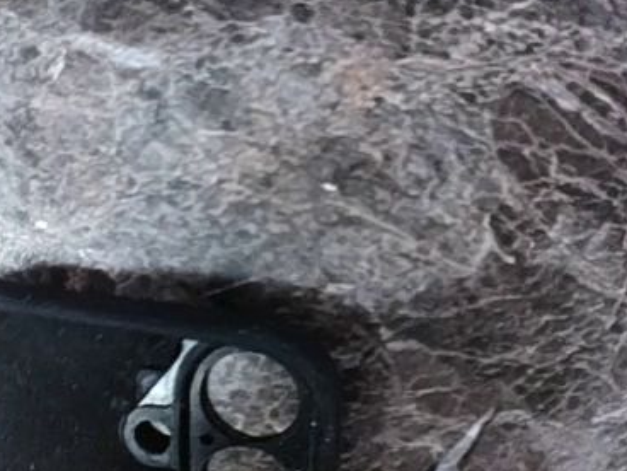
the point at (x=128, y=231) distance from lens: 9 cm
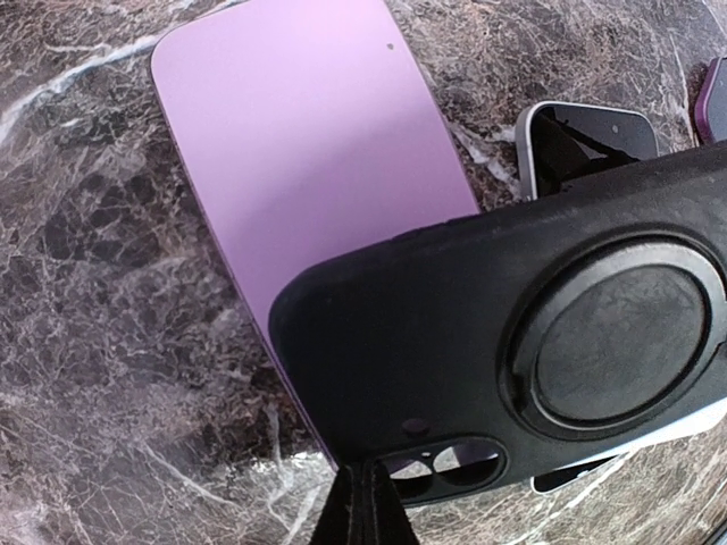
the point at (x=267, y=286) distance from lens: 10 cm
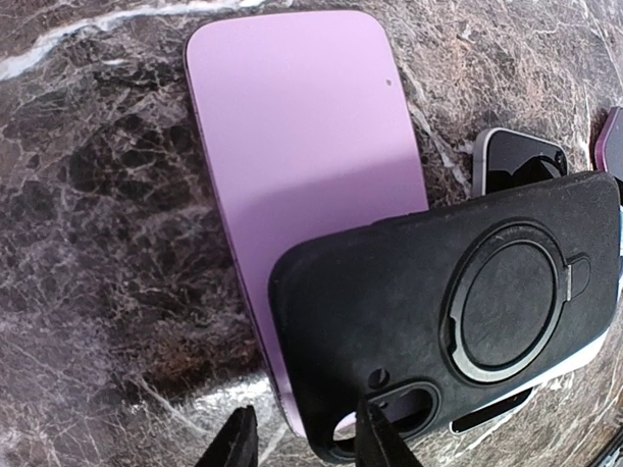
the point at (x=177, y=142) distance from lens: 10 cm
